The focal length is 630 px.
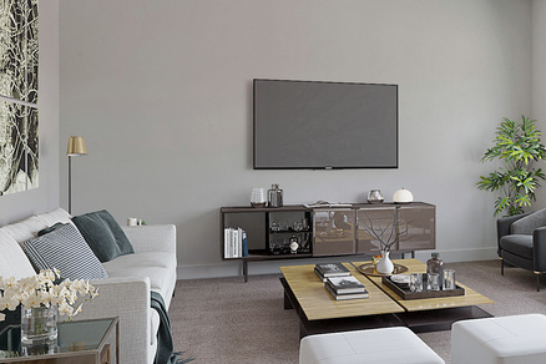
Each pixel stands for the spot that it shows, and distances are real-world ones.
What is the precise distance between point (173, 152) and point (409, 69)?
2455 millimetres

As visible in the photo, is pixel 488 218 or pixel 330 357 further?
pixel 488 218

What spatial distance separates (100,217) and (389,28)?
3280 mm

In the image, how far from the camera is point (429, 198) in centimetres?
644

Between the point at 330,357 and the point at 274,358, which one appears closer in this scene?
the point at 330,357

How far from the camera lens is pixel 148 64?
6.16 meters

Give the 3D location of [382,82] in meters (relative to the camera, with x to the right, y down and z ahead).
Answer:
(1.13, -1.01, 6.35)

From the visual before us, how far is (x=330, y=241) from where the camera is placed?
5947 millimetres

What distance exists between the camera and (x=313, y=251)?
595 centimetres

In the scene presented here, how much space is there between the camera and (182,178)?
6.21 metres

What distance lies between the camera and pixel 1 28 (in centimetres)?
439

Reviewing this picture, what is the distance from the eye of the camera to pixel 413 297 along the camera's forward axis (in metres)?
3.70

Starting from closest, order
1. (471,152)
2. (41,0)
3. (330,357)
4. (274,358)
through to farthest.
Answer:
(330,357) → (274,358) → (41,0) → (471,152)

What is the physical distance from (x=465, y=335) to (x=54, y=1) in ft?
15.1

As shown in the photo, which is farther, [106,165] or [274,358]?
[106,165]

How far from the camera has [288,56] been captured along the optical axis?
20.5 ft

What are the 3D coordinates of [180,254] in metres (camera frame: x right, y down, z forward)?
(-0.80, 0.67, 6.21)

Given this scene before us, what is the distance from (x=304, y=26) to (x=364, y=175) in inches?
62.4

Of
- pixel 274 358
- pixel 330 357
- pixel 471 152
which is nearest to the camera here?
pixel 330 357

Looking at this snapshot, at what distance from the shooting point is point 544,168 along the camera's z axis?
626 centimetres

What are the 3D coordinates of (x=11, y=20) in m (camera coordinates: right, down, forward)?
(-1.64, -1.07, 4.59)

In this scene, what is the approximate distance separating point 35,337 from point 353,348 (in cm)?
123

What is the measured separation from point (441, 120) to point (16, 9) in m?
3.89
